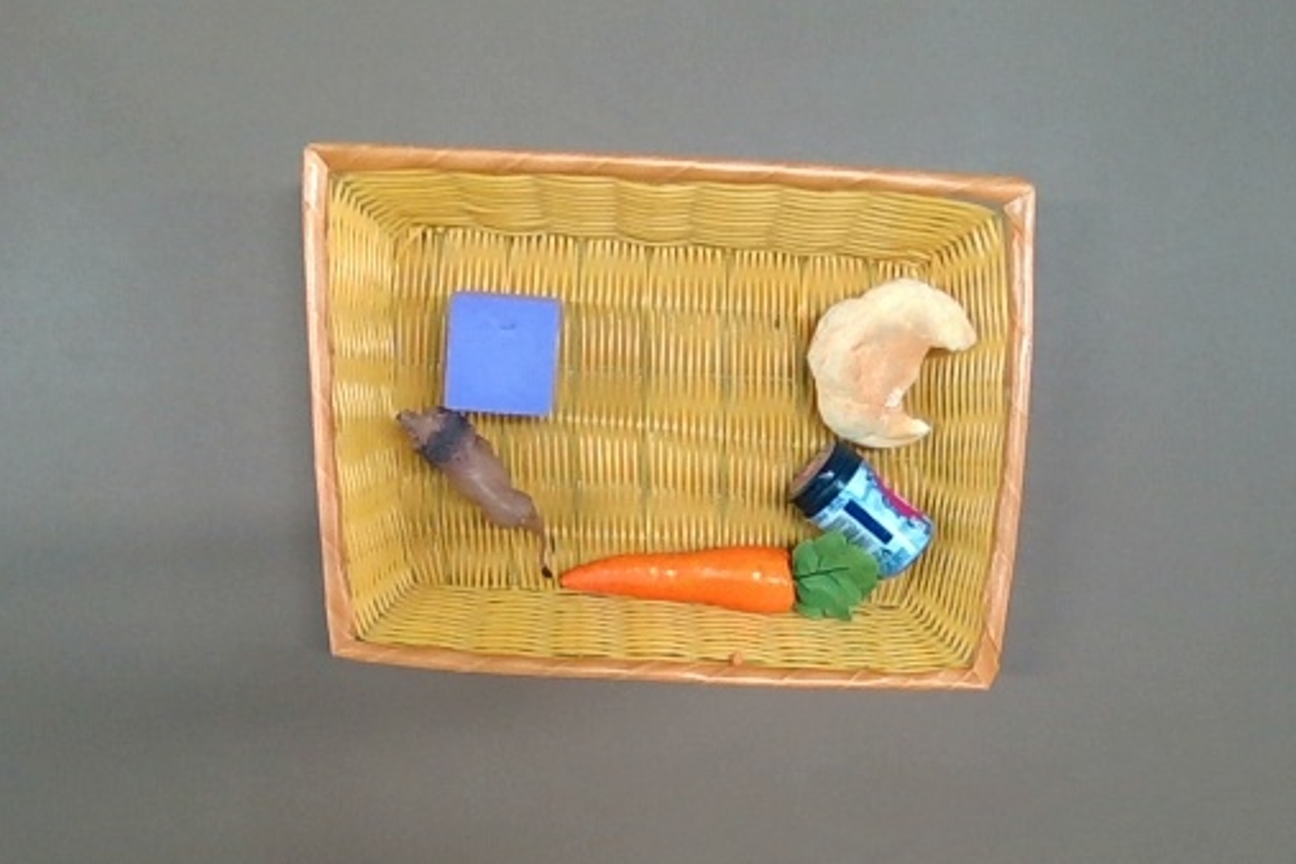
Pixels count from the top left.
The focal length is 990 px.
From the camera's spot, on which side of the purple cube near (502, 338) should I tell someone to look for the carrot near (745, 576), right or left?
right
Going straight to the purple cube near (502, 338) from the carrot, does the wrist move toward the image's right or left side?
left
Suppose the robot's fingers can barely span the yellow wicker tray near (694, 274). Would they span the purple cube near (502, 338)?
yes
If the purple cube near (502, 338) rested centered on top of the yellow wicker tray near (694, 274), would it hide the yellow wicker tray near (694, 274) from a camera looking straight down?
no
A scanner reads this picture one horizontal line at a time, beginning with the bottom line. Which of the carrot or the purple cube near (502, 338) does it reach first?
the carrot
